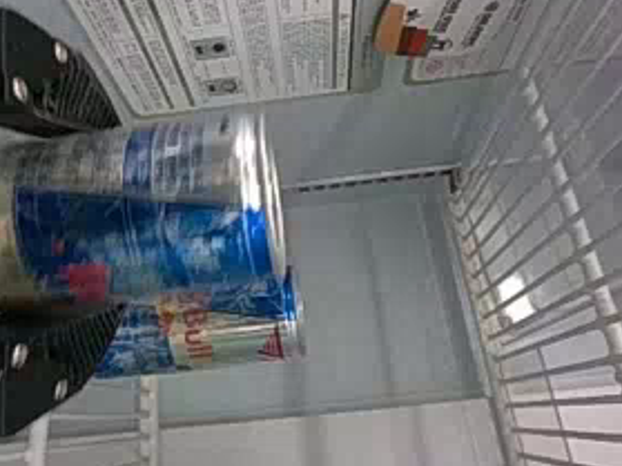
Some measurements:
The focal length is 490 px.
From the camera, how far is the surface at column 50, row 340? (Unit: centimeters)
Approx. 12.9 centimeters
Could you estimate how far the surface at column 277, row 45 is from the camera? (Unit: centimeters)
Approx. 27.1 centimeters
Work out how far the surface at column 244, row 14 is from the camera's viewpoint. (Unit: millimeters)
Approx. 246 millimeters
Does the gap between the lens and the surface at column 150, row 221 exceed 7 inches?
No
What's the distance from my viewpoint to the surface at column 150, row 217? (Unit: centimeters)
Approx. 12.6 centimeters
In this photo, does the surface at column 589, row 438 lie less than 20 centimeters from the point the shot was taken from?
No
